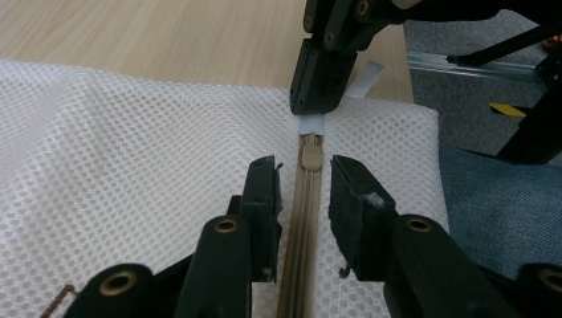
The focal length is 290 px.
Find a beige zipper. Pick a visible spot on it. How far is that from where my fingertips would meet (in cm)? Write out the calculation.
Where the fingertips would meet: at (305, 178), depth ≈ 11.4 cm
Beige zipper: at (301, 247), depth ≈ 13.3 cm
Forward = object depth − fingertip depth = 13.3 − 11.4 = 1.9 cm
Right of the fingertips ≈ 0.0 cm
Down from the fingertips ≈ 3.3 cm
Distance = √(forward² + right² + down²) = √(1.9² + 0.0² + 3.3²) = 3.8 cm
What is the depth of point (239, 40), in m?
0.208
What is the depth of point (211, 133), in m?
0.162
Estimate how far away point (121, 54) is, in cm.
19.5
